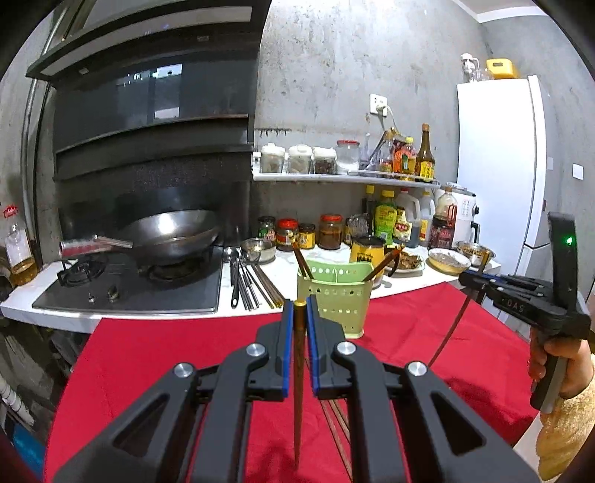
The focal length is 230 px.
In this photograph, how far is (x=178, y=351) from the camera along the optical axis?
0.357 metres

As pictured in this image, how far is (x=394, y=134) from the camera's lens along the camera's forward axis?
772 mm

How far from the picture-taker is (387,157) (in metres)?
0.807

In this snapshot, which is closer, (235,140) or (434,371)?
(434,371)

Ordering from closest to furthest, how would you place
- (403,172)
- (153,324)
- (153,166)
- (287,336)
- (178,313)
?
(287,336), (153,324), (178,313), (153,166), (403,172)

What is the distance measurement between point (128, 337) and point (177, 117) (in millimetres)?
677

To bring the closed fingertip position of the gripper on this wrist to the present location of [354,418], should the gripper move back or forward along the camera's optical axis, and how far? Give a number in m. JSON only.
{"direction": "back", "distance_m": 0.078}

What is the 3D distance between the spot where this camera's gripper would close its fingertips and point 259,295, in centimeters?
45.9

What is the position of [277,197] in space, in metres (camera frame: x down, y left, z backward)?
(-0.200, 0.074, -0.848)

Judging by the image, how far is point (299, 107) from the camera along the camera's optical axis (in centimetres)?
73.9

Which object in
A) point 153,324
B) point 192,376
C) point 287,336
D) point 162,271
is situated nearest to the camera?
point 192,376

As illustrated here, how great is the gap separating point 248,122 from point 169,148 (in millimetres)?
290

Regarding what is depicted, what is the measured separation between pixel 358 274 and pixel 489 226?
90.0cm

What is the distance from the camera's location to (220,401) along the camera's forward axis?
0.173ft

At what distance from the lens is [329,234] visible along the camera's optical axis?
0.864 meters

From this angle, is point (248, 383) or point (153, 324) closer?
point (248, 383)

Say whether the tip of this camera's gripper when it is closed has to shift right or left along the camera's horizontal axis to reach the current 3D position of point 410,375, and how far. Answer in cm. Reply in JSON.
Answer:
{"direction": "right", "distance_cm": 3.9}

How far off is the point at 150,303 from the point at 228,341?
24.8cm

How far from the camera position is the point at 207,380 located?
0.067m

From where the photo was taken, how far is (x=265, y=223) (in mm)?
816

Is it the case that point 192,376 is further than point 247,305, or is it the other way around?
point 247,305

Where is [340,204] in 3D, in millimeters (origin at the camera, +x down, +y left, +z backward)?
(-187, -180, -915)

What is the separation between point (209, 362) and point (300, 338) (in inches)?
12.34

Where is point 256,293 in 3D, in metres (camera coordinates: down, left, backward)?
(0.112, 0.106, -0.580)

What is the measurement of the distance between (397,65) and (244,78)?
719mm

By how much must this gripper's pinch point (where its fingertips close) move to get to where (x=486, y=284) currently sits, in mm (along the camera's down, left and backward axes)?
(2, -203, -51)

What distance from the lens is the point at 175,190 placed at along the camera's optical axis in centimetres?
73.0
